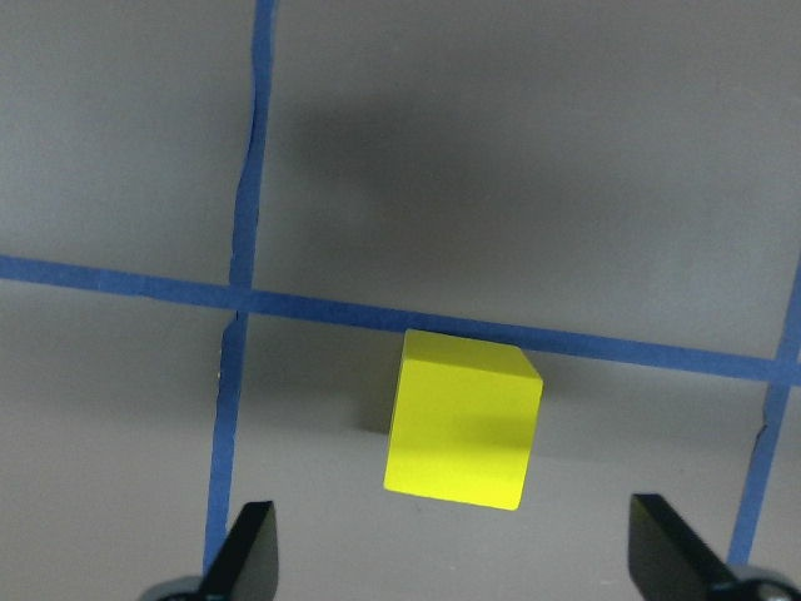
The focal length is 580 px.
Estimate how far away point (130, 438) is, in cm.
23.9
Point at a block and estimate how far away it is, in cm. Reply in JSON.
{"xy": [468, 393], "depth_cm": 19.0}
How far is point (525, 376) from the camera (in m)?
0.19
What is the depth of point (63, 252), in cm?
23.0
